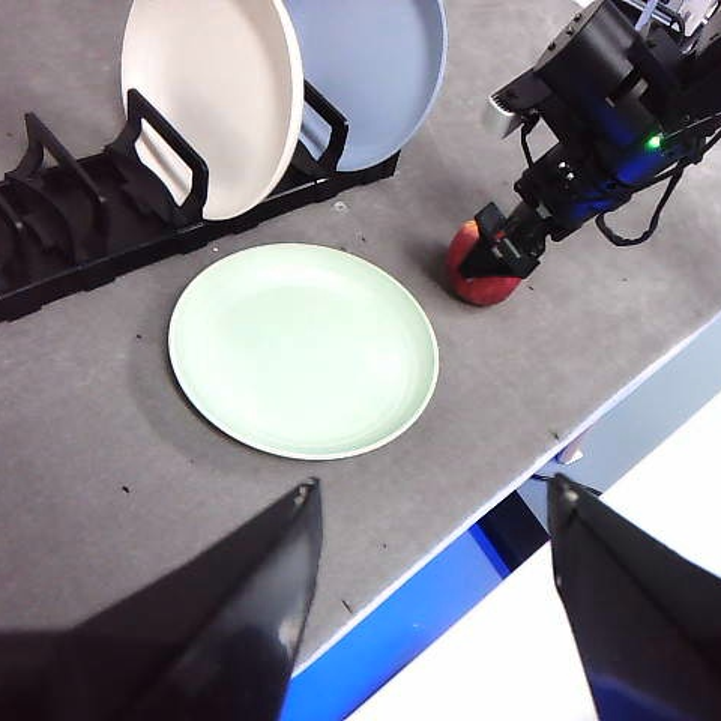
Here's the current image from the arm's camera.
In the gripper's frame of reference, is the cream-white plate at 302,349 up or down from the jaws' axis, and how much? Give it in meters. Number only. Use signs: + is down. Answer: 0.105
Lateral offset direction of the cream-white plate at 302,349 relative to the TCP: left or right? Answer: left
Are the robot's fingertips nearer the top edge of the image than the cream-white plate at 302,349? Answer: no
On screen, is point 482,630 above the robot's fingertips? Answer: no
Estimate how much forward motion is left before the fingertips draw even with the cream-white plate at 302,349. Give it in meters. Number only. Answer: 0.386
